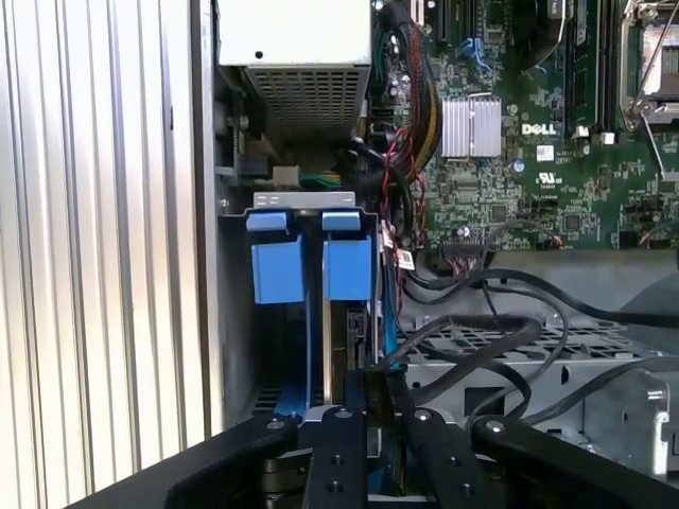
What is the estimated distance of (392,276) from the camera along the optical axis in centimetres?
25.9

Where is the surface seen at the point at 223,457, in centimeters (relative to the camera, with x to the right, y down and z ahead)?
(-2.5, 4.2, 9.0)

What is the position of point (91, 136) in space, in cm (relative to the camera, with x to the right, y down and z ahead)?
(-19.6, -9.9, 33.1)

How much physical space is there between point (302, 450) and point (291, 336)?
0.728ft

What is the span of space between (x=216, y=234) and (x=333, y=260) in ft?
0.165

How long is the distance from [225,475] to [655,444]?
7.79 inches

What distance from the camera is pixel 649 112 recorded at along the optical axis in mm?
314

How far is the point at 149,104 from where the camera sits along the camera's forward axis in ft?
1.091

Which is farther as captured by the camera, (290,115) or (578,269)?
(578,269)

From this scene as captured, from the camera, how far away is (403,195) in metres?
0.262

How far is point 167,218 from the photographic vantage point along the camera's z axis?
0.338 meters

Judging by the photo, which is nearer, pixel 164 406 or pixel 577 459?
pixel 577 459

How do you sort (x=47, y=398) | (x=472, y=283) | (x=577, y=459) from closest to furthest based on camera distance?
1. (x=577, y=459)
2. (x=472, y=283)
3. (x=47, y=398)

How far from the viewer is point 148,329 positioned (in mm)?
341

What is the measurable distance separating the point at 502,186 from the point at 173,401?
31.4 centimetres

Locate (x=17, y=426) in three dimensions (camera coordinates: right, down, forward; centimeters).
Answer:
(-26.3, 13.6, 34.0)

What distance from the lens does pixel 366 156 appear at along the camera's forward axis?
0.829 feet

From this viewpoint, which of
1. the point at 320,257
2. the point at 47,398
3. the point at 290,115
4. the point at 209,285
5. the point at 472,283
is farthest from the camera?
the point at 47,398

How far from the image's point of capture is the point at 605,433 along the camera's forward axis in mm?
228

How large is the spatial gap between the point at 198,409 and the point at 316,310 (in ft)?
0.653

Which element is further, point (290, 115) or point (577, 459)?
point (290, 115)

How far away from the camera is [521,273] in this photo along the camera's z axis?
1.087 ft
